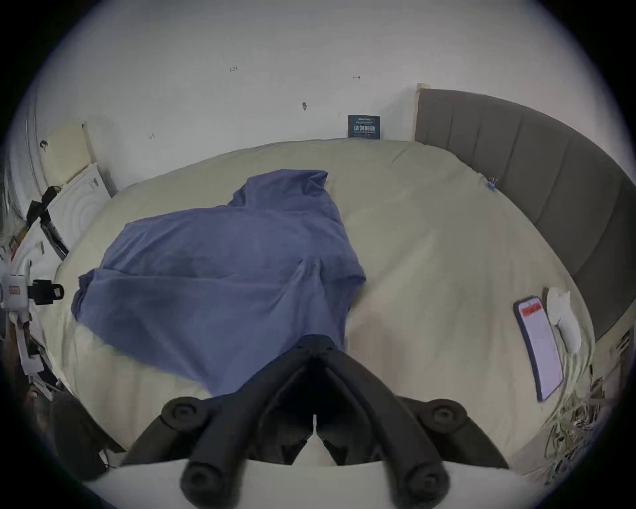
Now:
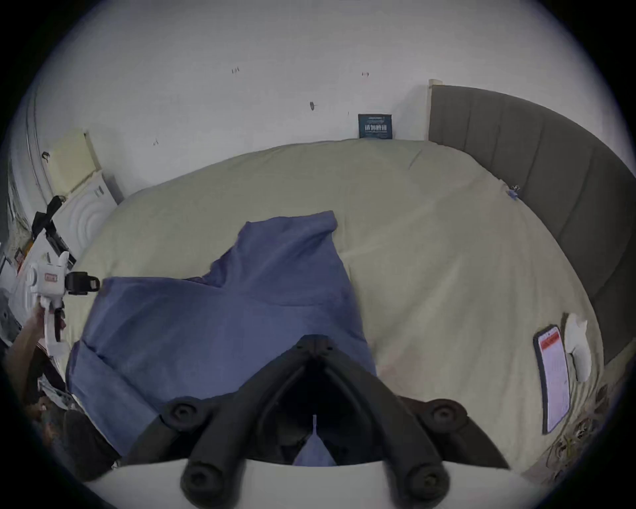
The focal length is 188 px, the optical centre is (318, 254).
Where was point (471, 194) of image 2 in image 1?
[450, 184]
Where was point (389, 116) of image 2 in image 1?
[377, 118]
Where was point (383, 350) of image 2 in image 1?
[365, 307]
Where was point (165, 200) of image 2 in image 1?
[159, 191]
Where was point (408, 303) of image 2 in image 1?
[388, 269]
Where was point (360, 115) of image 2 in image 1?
[349, 116]
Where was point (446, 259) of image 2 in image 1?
[423, 235]
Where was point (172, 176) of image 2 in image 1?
[165, 170]
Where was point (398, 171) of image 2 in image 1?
[382, 165]
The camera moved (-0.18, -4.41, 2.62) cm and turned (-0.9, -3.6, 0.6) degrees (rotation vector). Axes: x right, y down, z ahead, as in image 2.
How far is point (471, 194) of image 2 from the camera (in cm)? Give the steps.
Match in image 1: (450, 184)
Lens distortion: too large to triangulate
Estimated depth: about 31.5 cm
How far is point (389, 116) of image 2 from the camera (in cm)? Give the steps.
Match in image 1: (377, 118)
Lens distortion: too large to triangulate
Estimated depth: about 74.3 cm
